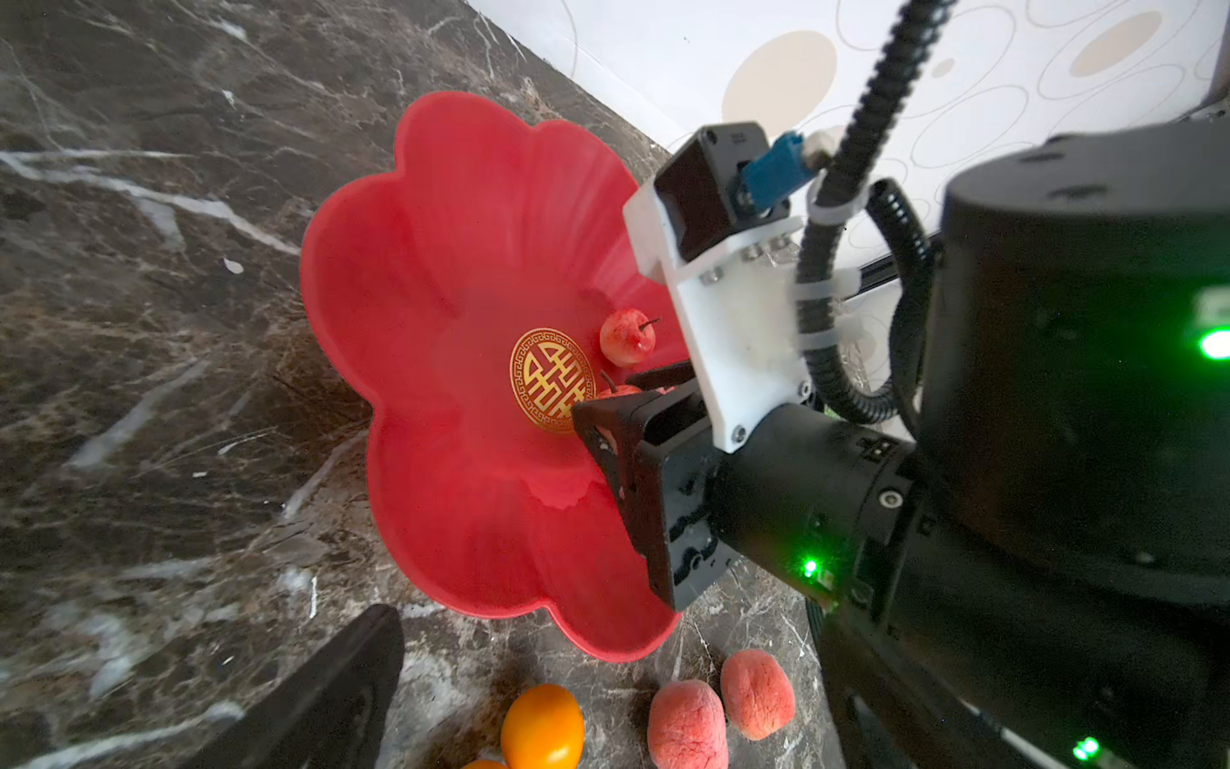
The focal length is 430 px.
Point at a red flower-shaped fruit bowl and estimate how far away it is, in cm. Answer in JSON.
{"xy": [471, 265], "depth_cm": 22.5}
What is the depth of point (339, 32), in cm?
22.1
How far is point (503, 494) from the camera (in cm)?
20.5
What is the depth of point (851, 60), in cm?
39.5
